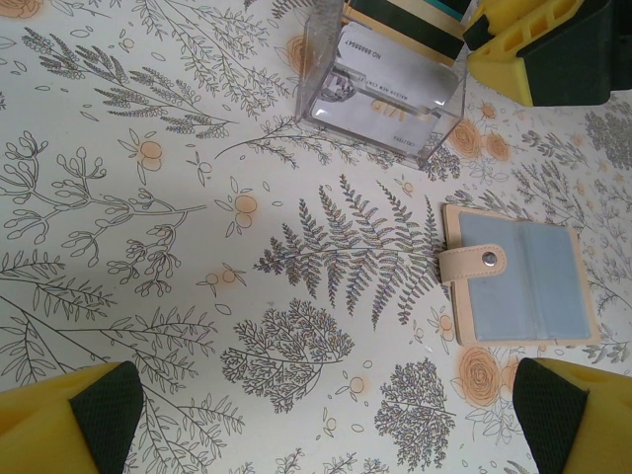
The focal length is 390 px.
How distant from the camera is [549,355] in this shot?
30.0cm

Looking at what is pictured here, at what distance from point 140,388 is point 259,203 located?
0.466 feet

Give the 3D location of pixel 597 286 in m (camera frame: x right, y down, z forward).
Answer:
(0.261, 0.046, 0.356)

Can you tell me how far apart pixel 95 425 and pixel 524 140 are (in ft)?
1.33

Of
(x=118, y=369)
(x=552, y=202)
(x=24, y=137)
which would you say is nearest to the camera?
(x=118, y=369)

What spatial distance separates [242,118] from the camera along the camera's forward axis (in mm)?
237

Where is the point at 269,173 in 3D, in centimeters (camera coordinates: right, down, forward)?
(-3.1, -3.9, 23.4)

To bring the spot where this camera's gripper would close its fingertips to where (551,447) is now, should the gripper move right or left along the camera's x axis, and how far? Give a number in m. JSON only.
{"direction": "right", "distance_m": 0.047}

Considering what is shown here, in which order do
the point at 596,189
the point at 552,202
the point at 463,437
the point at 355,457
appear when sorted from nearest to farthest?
the point at 355,457, the point at 463,437, the point at 552,202, the point at 596,189

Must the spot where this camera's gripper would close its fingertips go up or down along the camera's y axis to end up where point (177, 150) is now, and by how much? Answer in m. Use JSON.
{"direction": "up", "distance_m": 0.083}

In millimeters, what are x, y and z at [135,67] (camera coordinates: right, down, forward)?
(-104, -96, 215)

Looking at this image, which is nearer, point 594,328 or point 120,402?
point 120,402

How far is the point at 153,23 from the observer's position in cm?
22.8

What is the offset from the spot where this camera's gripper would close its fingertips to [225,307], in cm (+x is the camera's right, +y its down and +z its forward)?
(-5.0, 0.2, 10.6)

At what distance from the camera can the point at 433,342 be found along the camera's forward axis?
252 mm

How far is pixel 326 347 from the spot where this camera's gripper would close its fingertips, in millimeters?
128

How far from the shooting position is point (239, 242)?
213mm

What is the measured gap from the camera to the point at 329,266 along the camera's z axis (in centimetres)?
23.4

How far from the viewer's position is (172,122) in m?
0.22

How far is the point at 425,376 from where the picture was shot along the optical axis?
0.24 metres

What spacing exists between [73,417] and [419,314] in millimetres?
215

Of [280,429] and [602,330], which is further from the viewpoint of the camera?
[602,330]

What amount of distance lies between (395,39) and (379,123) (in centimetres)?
5.5

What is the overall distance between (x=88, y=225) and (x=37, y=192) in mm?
26

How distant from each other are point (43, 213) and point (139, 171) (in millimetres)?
48

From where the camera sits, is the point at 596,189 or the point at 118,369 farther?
the point at 596,189

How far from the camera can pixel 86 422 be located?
0.244 feet
